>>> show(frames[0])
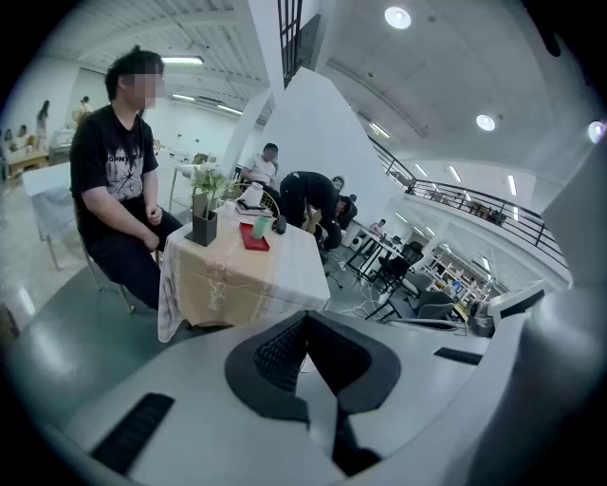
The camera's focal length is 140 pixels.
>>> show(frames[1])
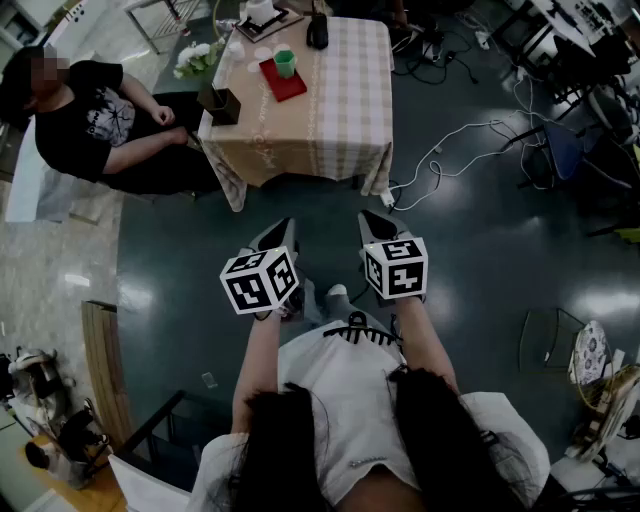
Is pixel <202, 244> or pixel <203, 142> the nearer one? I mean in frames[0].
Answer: pixel <202, 244>
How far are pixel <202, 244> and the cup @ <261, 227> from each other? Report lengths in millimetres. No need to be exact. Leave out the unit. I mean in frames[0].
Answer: 252
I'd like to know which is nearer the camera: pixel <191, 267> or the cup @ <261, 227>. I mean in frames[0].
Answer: pixel <191, 267>
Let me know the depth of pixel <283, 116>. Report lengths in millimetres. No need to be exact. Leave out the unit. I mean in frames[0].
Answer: 2672
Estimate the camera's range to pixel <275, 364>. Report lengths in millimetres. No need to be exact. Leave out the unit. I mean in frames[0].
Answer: 67
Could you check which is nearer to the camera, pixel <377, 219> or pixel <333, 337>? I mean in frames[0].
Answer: pixel <333, 337>
